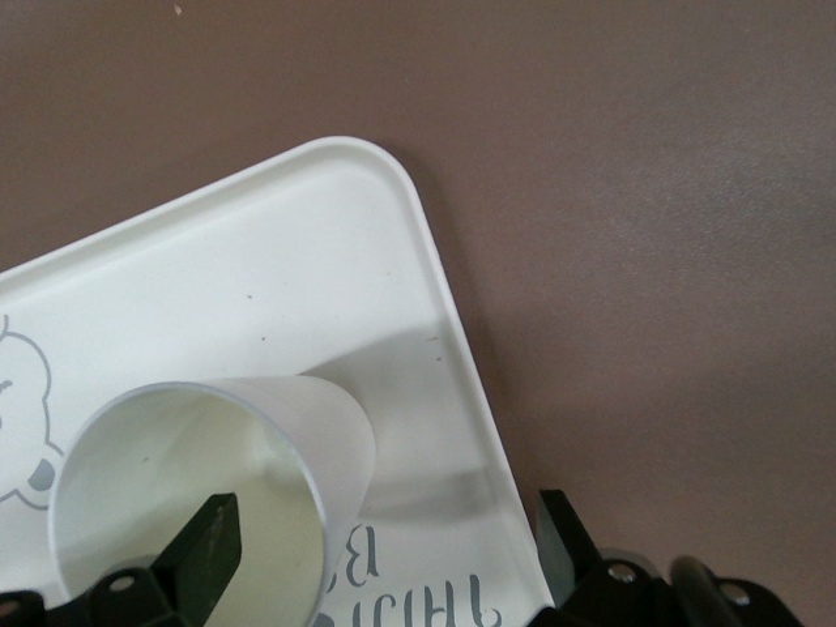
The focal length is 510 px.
(1) Along the approach vector, what's the offset from the TCP to the cup at (294, 483)?
Solution: For the fingertips to be even with the cup at (294, 483), the arm must advance 40 millimeters.
(2) Before approaching the tray at (294, 267), how far must I move horizontally and vertically to be lined up?
Solution: Depth aside, aligning with the tray at (294, 267) needs a move of 40 millimeters left and 74 millimeters up.
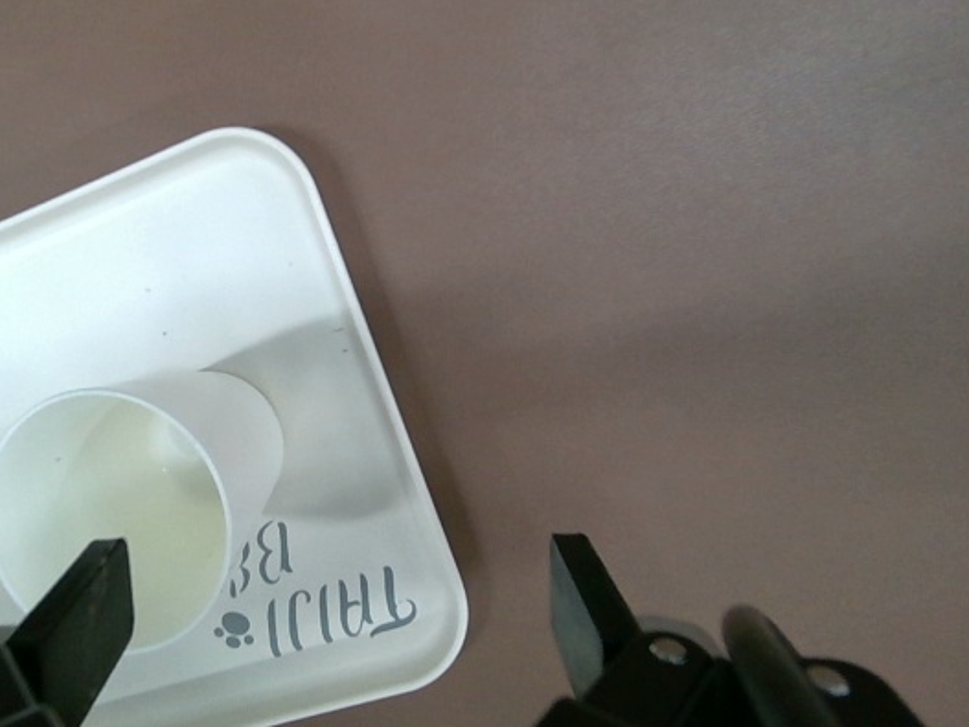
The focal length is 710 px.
(3) Along the approach vector, what's the offset from the TCP to the cream bear tray at (192, 262)?
Solution: For the fingertips to be even with the cream bear tray at (192, 262), the arm must advance 121 millimeters.
(4) Before approaching the cream bear tray at (192, 262), how far must I move horizontally and vertically to be lined up?
Solution: Depth aside, aligning with the cream bear tray at (192, 262) needs a move of 64 millimeters left and 56 millimeters up.
